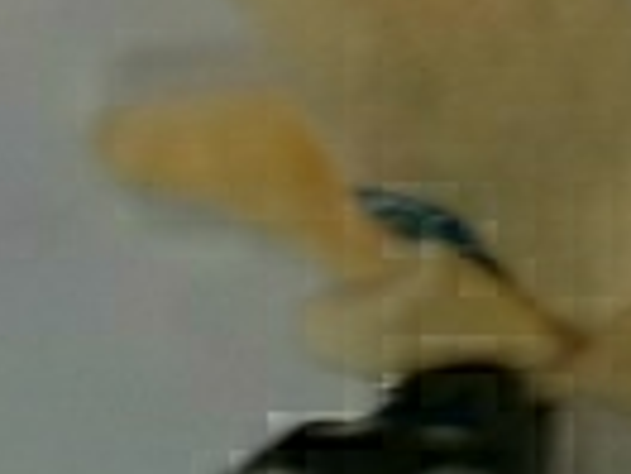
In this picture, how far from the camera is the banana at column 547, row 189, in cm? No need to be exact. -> 17 centimetres
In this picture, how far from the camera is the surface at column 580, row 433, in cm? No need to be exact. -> 17 centimetres
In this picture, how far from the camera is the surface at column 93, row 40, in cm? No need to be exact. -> 18 centimetres
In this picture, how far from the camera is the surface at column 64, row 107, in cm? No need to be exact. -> 18 centimetres
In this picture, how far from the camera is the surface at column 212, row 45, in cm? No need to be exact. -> 18 centimetres
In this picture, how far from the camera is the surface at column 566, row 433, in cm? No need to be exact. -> 17 centimetres
